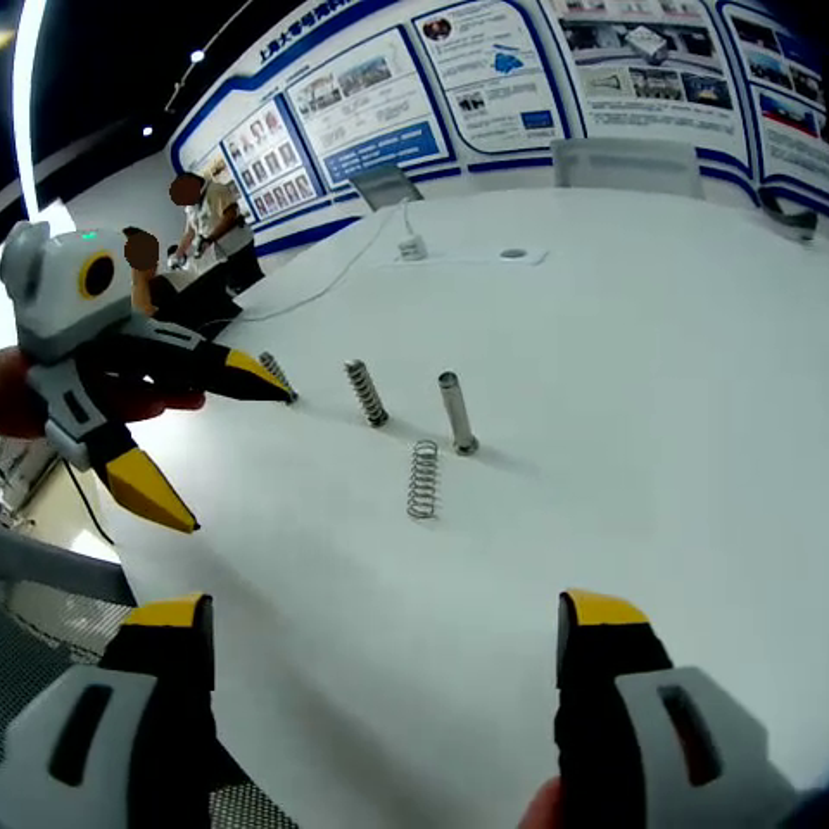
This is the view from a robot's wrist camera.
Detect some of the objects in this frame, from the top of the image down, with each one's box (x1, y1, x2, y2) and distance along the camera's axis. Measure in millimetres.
- information poster: [221, 98, 318, 219]; 2498 mm
- information poster: [195, 147, 254, 223]; 2875 mm
- grey mesh chair: [349, 166, 423, 211]; 1779 mm
- white power adapter: [397, 235, 427, 261]; 521 mm
- metal spring: [345, 359, 389, 427]; 250 mm
- metal pin: [439, 371, 478, 456]; 227 mm
- metal spring: [406, 440, 439, 520]; 222 mm

